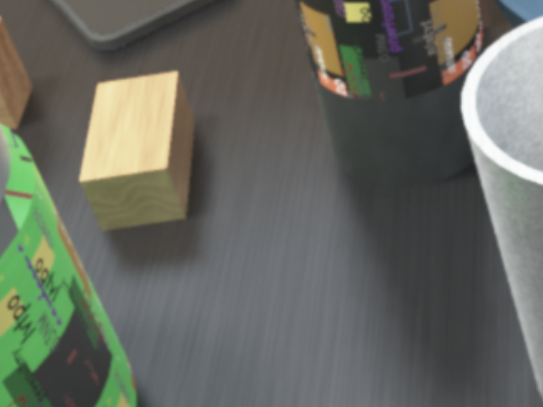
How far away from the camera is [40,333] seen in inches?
12.73

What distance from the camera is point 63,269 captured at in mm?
333

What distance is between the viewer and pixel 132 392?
1.236ft

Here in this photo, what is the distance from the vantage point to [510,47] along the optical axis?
0.986ft

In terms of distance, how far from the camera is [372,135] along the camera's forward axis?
413 mm

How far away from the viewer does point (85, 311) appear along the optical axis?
34.6 centimetres

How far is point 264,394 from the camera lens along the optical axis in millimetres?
378

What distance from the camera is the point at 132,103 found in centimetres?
45.3
